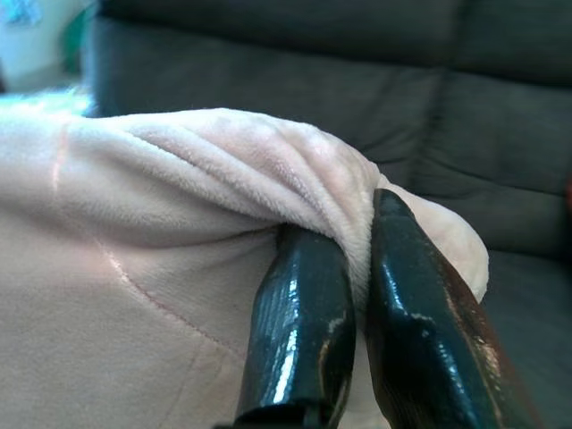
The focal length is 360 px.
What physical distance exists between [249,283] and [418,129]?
0.701 metres

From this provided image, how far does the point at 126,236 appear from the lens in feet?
0.273

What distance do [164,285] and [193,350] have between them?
0.059ft

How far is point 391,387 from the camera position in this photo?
61mm

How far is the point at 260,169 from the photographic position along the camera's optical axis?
77mm

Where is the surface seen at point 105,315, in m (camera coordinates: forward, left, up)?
(0.086, 0.044, -0.027)

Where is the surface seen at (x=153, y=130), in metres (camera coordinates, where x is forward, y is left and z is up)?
(0.082, 0.030, 0.018)

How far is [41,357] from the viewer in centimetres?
8.7

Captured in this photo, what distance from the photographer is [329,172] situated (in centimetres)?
7.5

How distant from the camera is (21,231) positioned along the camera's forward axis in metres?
0.086

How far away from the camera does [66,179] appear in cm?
8.2

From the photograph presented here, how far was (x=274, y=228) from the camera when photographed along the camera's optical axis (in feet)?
0.267

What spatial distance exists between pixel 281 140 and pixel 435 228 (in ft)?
0.178

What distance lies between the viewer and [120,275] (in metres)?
0.085

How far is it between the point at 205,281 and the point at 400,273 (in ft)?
0.155

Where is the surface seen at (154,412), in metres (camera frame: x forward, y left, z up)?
(0.088, 0.032, -0.052)

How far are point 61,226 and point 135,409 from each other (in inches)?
1.92

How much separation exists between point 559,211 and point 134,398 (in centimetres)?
85.7
